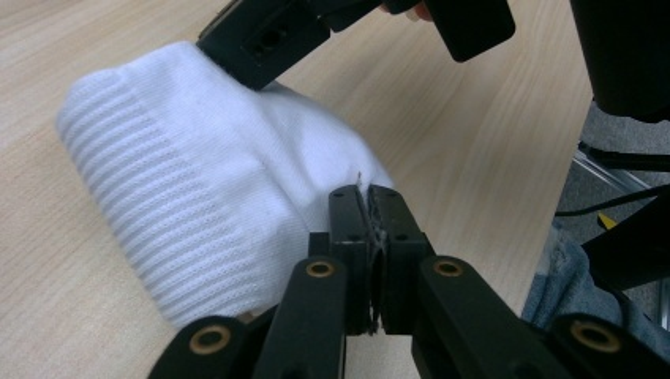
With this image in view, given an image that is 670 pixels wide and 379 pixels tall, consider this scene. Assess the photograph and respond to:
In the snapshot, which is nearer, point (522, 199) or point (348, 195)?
point (348, 195)

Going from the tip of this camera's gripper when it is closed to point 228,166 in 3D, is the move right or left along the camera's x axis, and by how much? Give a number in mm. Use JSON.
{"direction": "left", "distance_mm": 39}

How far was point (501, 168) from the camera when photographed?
16.7 centimetres

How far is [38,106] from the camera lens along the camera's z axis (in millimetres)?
125

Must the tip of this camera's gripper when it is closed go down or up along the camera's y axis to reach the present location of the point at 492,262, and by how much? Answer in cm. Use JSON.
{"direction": "down", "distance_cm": 2.4}

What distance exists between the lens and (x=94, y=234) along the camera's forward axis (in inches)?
4.47

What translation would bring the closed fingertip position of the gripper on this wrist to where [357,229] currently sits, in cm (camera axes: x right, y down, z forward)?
(-0.4, 0.2, -3.5)

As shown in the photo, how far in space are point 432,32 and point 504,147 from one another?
0.079m

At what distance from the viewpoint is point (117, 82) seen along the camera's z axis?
88 mm

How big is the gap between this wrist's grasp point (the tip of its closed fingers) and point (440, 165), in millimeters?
63

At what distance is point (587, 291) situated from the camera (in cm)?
21.5

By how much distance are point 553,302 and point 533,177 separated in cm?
9.2

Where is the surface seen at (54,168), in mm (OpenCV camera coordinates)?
(-98, -8, 119)

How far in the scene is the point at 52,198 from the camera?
0.376 feet

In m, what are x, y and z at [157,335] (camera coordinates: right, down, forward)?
(-0.056, 0.046, 0.107)

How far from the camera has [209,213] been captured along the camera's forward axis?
0.089m

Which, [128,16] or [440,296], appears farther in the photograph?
[128,16]

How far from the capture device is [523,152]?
175 mm

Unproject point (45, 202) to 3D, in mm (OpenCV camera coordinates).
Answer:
(-97, 4, 114)

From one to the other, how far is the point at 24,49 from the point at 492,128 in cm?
20.7

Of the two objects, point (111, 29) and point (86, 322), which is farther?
point (111, 29)

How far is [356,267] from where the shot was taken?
75 mm

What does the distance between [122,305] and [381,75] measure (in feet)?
0.481

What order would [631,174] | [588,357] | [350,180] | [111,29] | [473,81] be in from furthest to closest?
[631,174] → [473,81] → [111,29] → [350,180] → [588,357]

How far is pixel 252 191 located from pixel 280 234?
16 millimetres

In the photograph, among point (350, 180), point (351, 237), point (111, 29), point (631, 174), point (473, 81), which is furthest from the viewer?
point (631, 174)
